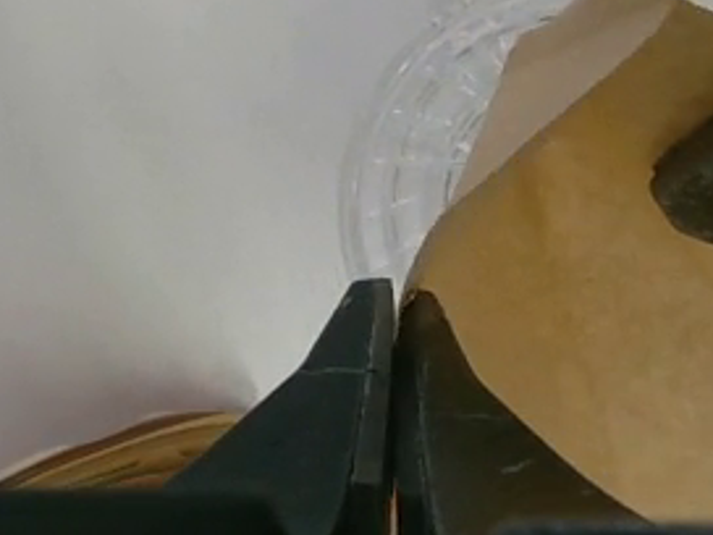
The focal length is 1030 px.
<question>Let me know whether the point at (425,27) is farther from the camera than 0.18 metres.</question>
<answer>Yes</answer>
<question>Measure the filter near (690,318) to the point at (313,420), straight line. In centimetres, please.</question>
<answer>Around 9.1 centimetres</answer>
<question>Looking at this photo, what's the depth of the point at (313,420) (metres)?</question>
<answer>Around 0.096 metres</answer>
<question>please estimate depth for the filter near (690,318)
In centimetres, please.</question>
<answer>Around 16.5 centimetres</answer>
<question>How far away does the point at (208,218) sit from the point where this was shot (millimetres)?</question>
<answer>Around 450 millimetres</answer>
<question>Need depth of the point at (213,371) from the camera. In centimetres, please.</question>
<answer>Around 45.5 centimetres</answer>
